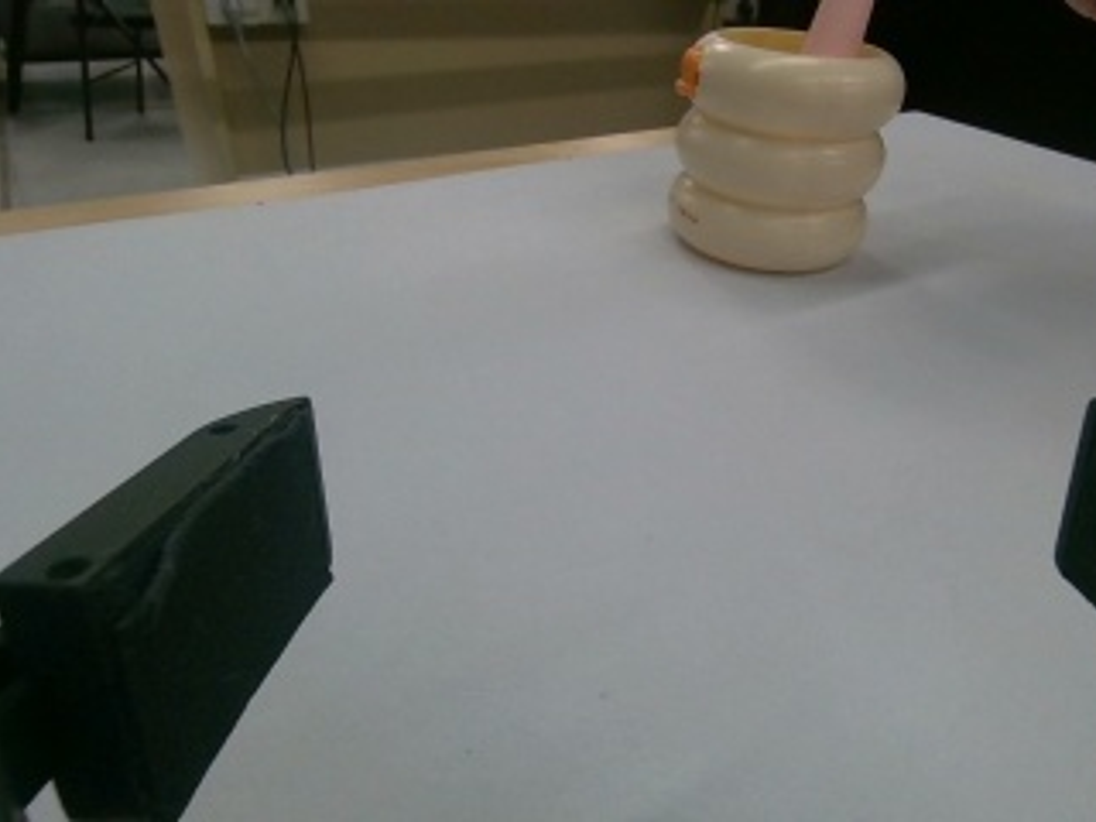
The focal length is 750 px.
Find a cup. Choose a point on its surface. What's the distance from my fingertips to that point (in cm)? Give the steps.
Where the fingertips would meet: at (676, 461), depth ~ 11.4 cm
Cup: at (779, 155), depth ~ 33.6 cm
Forward = object depth - fingertip depth = 33.6 - 11.4 = 22.2 cm
Right of the fingertips ~ 6.5 cm
Down from the fingertips ~ -12.3 cm
Total distance = sqrt(forward**2 + right**2 + down**2) = sqrt(22.2**2 + 6.5**2 + (-12.3)**2) = 26.2 cm
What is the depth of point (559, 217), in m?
0.42
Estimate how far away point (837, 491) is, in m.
0.24
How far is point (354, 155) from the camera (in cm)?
152.0
